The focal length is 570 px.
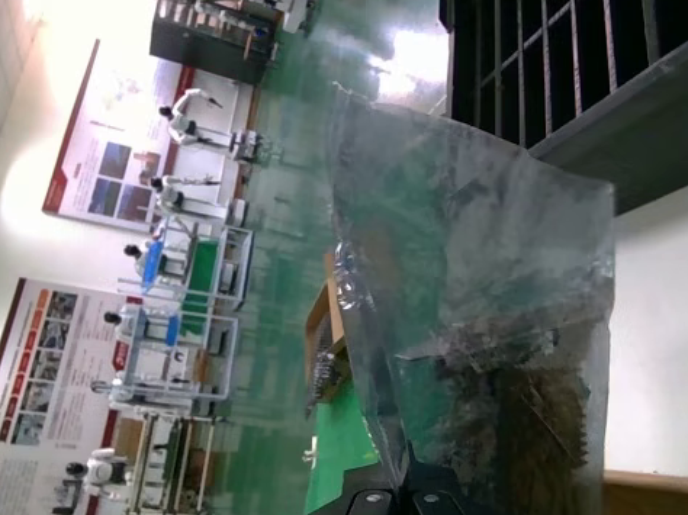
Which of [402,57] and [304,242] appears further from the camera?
[304,242]

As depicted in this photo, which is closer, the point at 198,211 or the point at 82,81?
the point at 198,211

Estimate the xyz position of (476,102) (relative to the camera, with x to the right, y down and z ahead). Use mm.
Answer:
(151, -176, 635)

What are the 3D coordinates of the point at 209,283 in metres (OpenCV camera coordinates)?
(-1.488, 0.291, 6.444)

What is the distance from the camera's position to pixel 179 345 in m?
6.415

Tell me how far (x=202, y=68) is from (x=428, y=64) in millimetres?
5770

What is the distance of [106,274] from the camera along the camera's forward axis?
23.621 ft

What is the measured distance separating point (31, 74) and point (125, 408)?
14.450 ft

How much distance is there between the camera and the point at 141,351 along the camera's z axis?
6360 mm

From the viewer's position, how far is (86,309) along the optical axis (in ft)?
23.182

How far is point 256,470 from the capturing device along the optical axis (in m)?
4.704

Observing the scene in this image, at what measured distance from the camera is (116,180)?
7.433 meters

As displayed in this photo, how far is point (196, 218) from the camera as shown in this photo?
6856 mm

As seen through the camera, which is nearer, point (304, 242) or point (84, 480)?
point (304, 242)

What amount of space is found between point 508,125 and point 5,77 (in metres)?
7.815

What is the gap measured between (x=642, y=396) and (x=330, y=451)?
857 mm

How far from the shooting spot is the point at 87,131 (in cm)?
742.7

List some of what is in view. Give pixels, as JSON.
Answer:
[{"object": "packaging", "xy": [472, 269]}, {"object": "graphics card", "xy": [540, 418]}]
